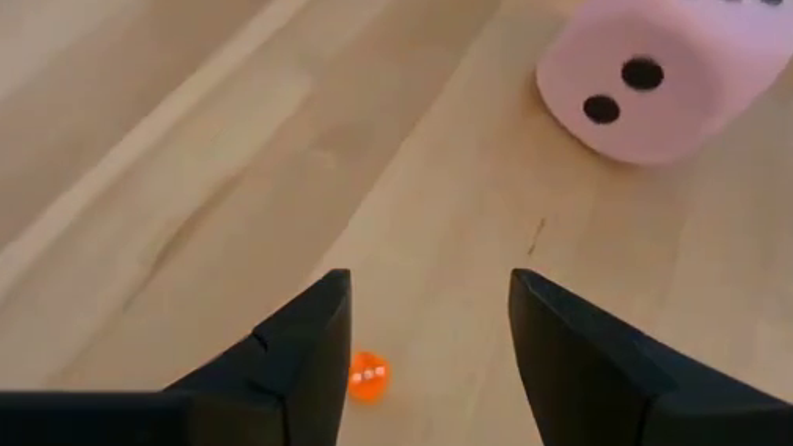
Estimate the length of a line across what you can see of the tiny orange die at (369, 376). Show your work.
Actual size ≈ 1.8 cm
Endpoints: (369, 352), (369, 404)
Size in pixels = 404 − 352 = 52 px
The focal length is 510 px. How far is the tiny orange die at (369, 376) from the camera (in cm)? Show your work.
Distance = focal length × actual size ÷ size in pixels = 510 × 1.8 ÷ 52 = 17.7 cm
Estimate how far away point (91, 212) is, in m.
0.184
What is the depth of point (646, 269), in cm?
23.5
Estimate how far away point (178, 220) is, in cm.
19.1
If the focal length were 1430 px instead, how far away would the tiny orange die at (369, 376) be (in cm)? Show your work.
Distance = focal length × actual size ÷ size in pixels = 1430 × 1.8 ÷ 52 = 49.5 cm
